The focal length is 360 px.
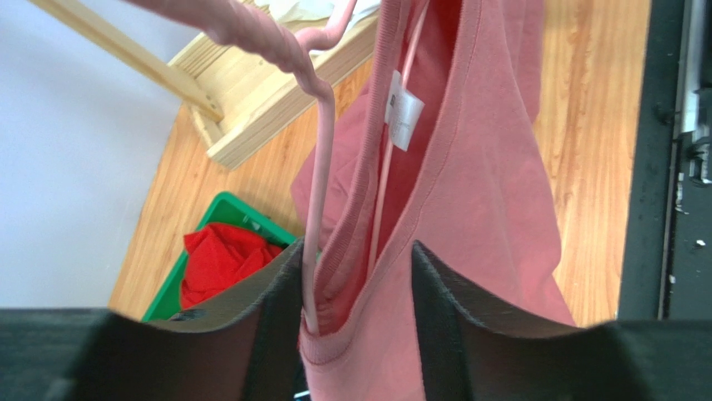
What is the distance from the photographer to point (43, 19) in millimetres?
473

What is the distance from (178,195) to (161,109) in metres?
0.17

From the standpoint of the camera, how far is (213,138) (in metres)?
0.56

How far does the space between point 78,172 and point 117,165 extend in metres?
0.06

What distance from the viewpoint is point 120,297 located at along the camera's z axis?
1.953 ft

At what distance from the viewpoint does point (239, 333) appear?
0.07 meters

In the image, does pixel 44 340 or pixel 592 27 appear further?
pixel 592 27

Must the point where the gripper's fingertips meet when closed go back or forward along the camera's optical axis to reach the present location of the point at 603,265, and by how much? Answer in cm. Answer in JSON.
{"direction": "forward", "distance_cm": 21.9}

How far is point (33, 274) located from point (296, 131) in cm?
42.4

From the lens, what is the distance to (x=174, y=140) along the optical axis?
0.65 metres

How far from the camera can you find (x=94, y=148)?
553 mm

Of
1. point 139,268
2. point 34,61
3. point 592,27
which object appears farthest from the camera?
point 139,268

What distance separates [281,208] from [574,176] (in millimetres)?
379

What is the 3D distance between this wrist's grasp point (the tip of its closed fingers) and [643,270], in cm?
35.7

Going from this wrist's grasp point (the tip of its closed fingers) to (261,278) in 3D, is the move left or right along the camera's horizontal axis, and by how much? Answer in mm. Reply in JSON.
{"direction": "left", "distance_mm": 28}

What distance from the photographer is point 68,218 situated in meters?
0.53

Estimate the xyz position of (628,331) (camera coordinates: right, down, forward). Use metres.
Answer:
(0.025, 0.012, 0.034)

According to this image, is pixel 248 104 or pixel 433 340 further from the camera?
pixel 248 104

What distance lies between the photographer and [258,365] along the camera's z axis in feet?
0.26

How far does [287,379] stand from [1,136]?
570 mm

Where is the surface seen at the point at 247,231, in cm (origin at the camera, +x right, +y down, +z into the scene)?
(-15.3, 3.7, 48.4)

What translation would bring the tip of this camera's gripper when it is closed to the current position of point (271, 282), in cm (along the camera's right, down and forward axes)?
(-2.3, 0.2, -5.1)

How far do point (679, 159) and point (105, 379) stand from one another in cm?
49.3

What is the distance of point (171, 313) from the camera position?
1.671 ft

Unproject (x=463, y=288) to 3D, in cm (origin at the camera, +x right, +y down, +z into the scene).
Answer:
(2.7, 2.2, 9.6)

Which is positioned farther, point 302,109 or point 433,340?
point 302,109

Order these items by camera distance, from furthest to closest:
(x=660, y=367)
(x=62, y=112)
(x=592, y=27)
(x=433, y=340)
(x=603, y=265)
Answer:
1. (x=62, y=112)
2. (x=592, y=27)
3. (x=603, y=265)
4. (x=433, y=340)
5. (x=660, y=367)
